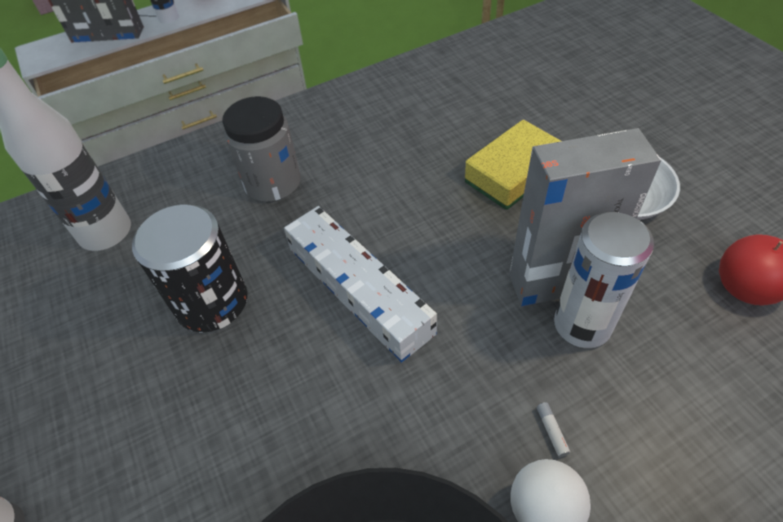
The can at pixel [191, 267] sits 0.482 metres from the camera.
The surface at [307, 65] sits 2.438 metres from the camera.
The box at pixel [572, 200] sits 0.447 metres from the camera.
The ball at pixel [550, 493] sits 0.400 metres from the camera.
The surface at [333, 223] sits 0.587 metres from the camera.
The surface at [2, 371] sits 0.548 metres from the camera.
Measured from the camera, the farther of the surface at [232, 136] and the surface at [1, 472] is the surface at [232, 136].
